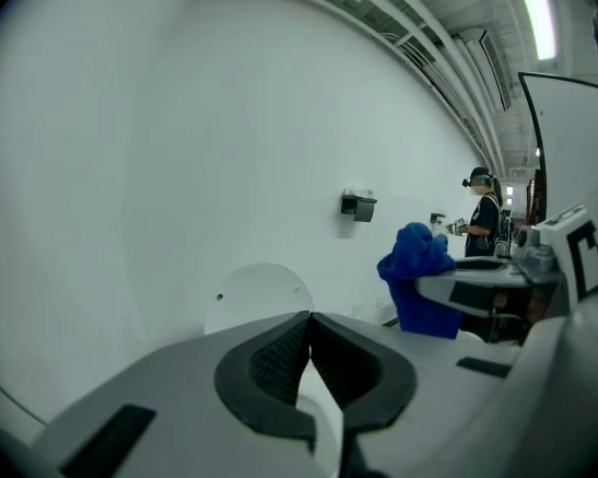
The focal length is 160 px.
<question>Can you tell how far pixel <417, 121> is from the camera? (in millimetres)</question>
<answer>Close to 1040mm.</answer>
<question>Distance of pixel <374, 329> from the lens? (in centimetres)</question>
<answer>Pixel <374, 329> sits about 7.9cm away.</answer>
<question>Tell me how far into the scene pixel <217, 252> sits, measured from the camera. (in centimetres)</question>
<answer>Looks like 67.4cm.</answer>
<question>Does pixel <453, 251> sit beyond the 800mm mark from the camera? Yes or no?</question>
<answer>yes</answer>
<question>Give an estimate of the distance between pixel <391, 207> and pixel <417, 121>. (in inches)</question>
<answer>Just about 34.7in.</answer>
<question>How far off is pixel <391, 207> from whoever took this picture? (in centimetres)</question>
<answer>Close to 103.6cm.</answer>
